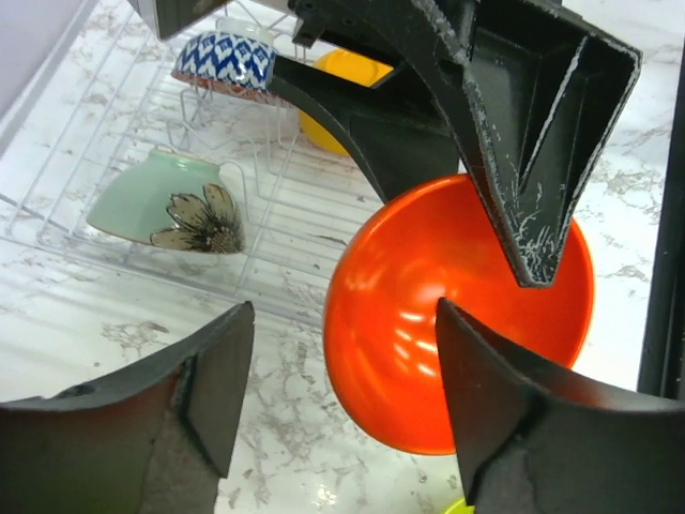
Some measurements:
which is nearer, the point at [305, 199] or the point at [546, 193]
the point at [546, 193]
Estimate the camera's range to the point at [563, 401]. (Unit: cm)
around 6.1 centimeters
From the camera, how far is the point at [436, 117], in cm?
around 20.4 centimeters
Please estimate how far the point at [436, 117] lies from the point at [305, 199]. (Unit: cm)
around 24.2 centimeters
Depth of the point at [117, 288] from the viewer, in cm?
around 39.8 centimeters
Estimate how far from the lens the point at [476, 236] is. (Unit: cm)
around 17.5 centimeters
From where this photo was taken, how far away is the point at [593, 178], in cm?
around 44.4 centimeters
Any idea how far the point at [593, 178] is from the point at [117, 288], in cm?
around 49.8 centimeters
